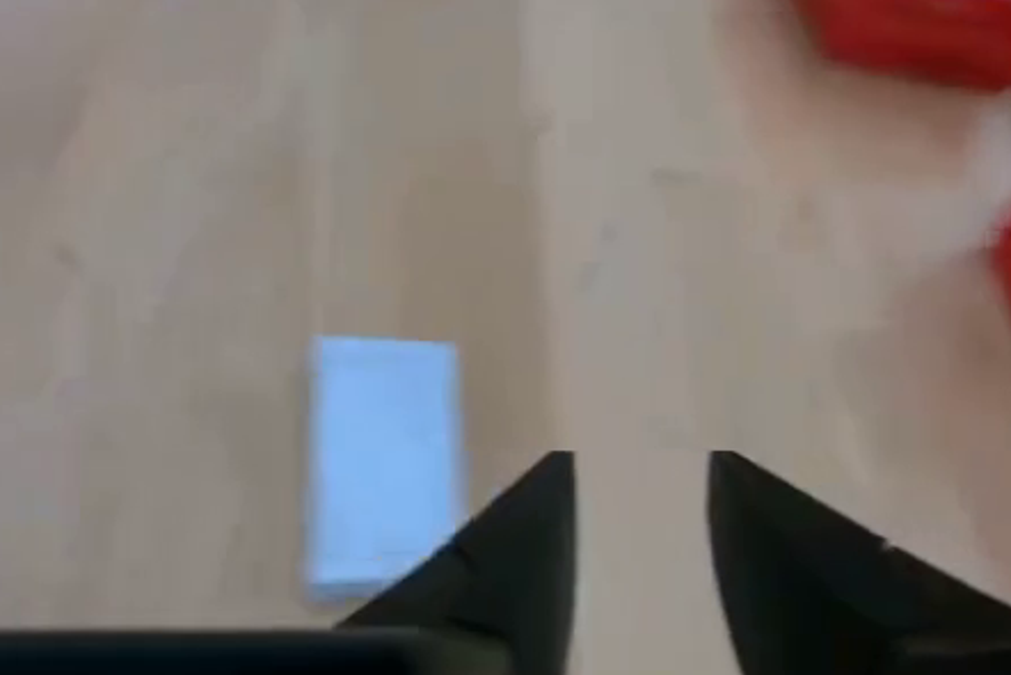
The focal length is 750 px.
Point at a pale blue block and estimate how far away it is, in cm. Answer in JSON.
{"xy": [385, 520], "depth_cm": 16.0}
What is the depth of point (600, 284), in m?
0.241
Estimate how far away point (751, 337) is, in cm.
25.0
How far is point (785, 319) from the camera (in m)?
0.259
